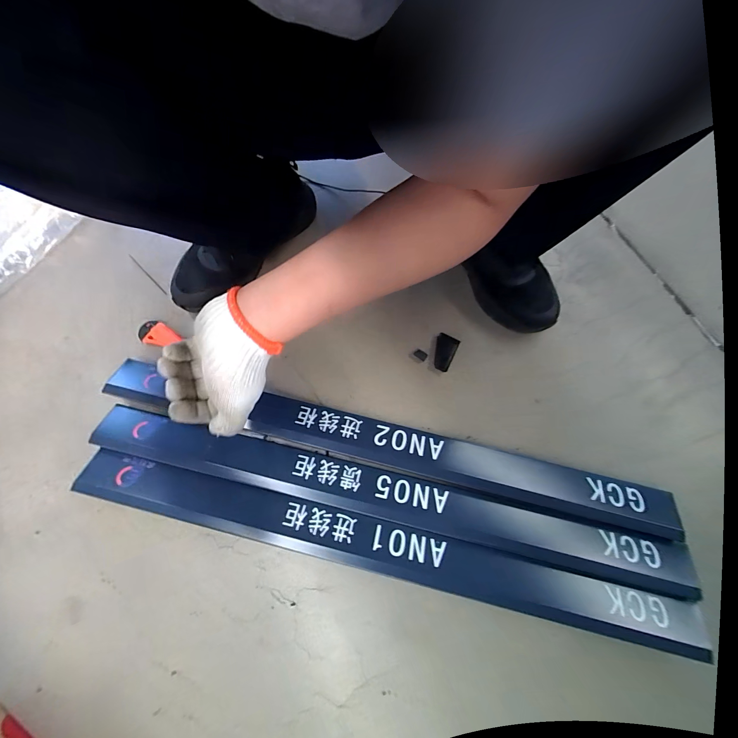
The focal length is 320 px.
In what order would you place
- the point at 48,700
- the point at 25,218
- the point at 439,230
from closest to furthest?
the point at 439,230
the point at 48,700
the point at 25,218

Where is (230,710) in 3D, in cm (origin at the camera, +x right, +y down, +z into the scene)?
(-16.2, 40.0, 37.6)

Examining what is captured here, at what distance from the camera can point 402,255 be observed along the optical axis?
27.1 centimetres

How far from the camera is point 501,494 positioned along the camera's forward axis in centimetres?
42.2

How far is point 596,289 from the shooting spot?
64.2 cm

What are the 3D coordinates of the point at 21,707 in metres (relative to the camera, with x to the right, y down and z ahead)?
(-0.404, 0.393, 0.373)

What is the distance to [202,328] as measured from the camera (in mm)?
280

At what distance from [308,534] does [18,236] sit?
70.6 centimetres

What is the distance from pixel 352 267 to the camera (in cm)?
28.7

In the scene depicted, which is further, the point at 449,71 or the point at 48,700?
the point at 48,700

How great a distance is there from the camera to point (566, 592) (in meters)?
0.389

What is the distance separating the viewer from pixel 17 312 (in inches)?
21.15

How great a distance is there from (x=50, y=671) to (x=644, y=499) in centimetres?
77.7

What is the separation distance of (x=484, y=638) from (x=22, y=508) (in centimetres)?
62.9

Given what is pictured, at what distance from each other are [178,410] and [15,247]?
547mm

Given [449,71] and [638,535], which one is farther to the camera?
[638,535]

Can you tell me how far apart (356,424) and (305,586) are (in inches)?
8.40

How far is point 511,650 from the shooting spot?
1.244 ft

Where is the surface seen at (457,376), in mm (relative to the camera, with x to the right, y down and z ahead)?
(134, 11, 488)

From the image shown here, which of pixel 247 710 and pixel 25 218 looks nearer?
pixel 247 710

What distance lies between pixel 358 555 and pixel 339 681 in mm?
146

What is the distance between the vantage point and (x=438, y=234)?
0.252m

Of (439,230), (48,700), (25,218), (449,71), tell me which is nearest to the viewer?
(439,230)
